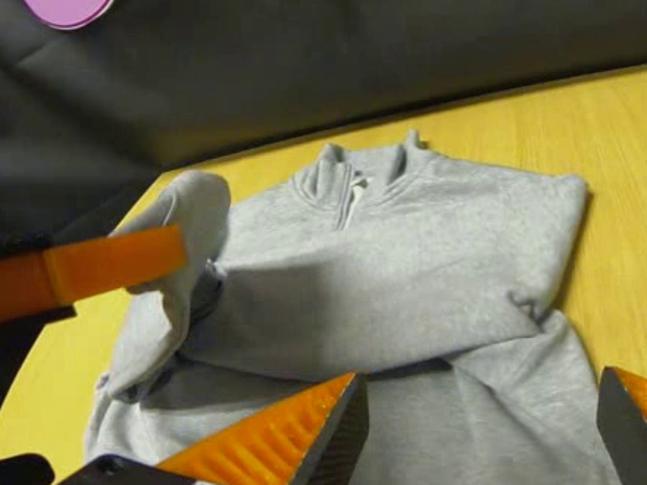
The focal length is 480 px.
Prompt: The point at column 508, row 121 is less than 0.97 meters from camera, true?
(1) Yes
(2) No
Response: 1

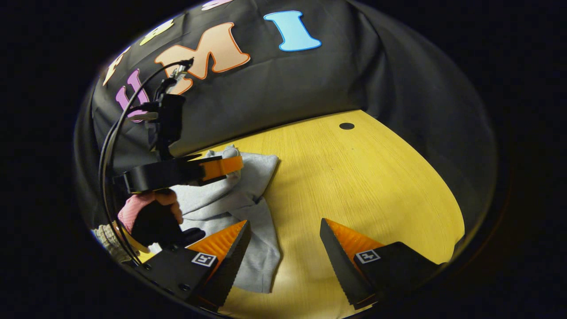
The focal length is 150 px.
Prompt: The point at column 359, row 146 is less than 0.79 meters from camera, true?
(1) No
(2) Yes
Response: 2

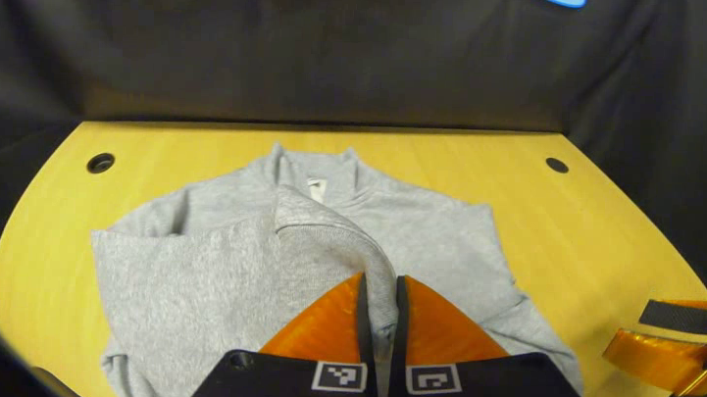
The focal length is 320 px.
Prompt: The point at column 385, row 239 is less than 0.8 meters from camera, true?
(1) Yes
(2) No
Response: 1

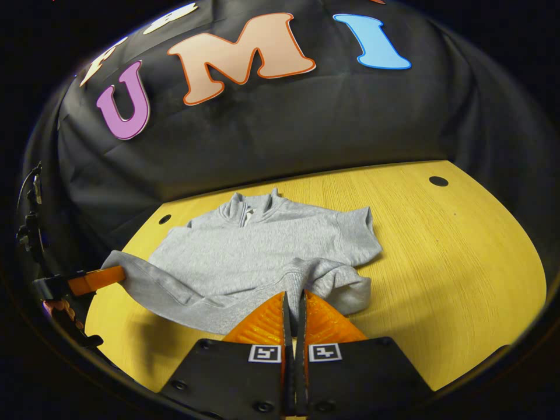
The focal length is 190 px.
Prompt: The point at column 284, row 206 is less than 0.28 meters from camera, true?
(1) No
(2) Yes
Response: 1

